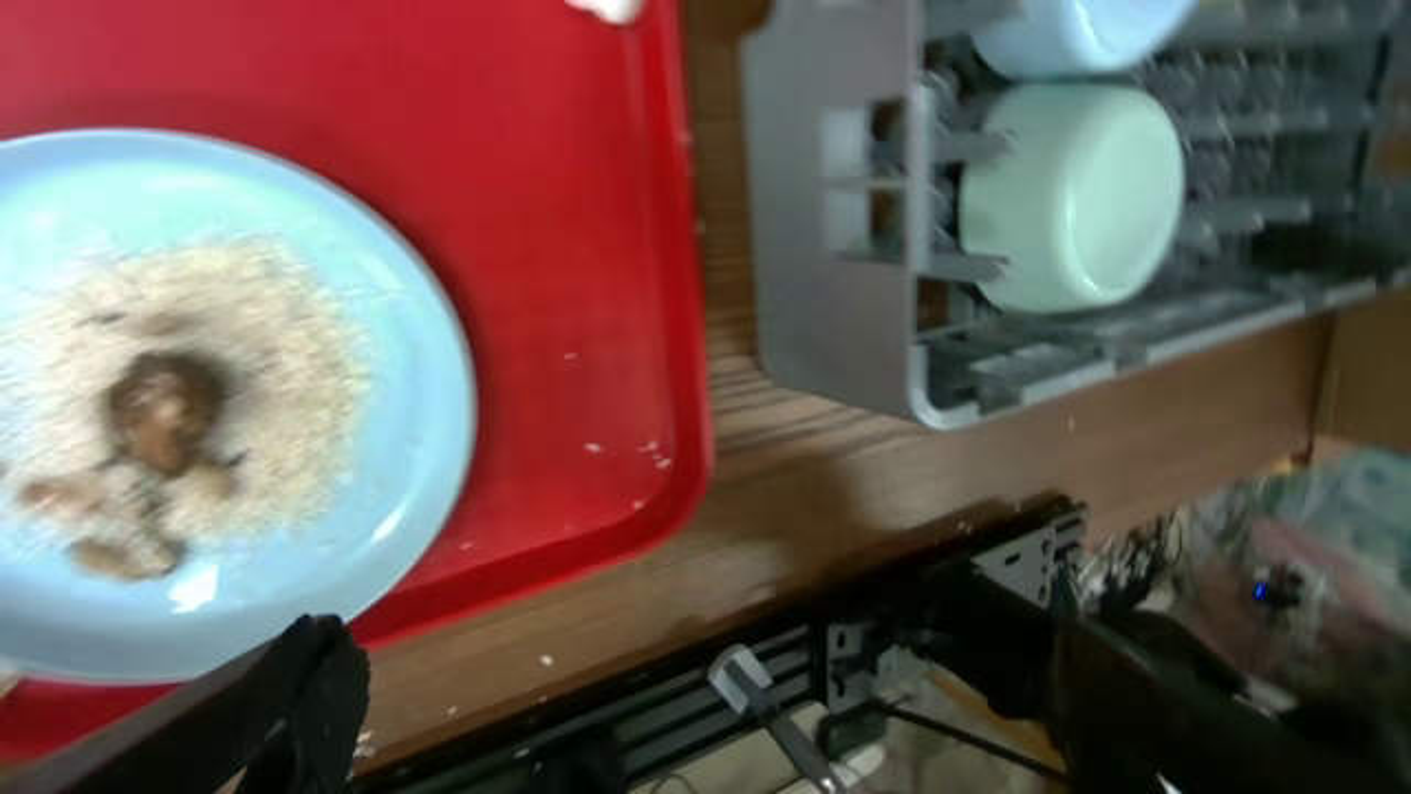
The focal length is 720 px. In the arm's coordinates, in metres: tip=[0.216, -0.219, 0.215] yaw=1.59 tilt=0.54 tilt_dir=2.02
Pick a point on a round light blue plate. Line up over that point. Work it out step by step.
Round light blue plate: pixel (128, 188)
Going straight down, the gripper lands at: (439, 365)
Offset right in the picture: about -0.089 m
Offset up in the picture: about 0.065 m
Picture right, in the arm's axes = (cos(yaw), sin(yaw)) = (cos(1.59), sin(1.59)) = (-0.019, 1.000)
Picture up, in the arm's axes = (-sin(yaw), cos(yaw)) = (-1.000, -0.019)
Move = offset right * picture right + offset up * picture up = -0.089 * (-0.019, 1.000) + 0.065 * (-1.000, -0.019) = (-0.063, -0.090) m
Target = tip + move = (0.216, -0.219) + (-0.063, -0.090) = (0.153, -0.309) m
Distance to move = sqrt((-0.063)^2 + (-0.090)^2) = 0.110 m
Lined up before the move (within 0.02 m)? 0.110 >= 0.02, so no
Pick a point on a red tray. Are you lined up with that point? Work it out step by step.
Red tray: pixel (488, 113)
Going straight down, the gripper lands at: (439, 365)
Offset right in the picture: about 0.026 m
Offset up in the picture: about 0.096 m
Picture right, in the arm's axes = (cos(yaw), sin(yaw)) = (cos(1.59), sin(1.59)) = (-0.019, 1.000)
Picture up, in the arm's axes = (-sin(yaw), cos(yaw)) = (-1.000, -0.019)
Move = offset right * picture right + offset up * picture up = 0.026 * (-0.019, 1.000) + 0.096 * (-1.000, -0.019) = (-0.096, 0.024) m
Target = tip + move = (0.216, -0.219) + (-0.096, 0.024) = (0.120, -0.195) m
Distance to move = sqrt((-0.096)^2 + 0.024^2) = 0.099 m
Lined up (within 0.02 m)? 0.099 >= 0.02, so no
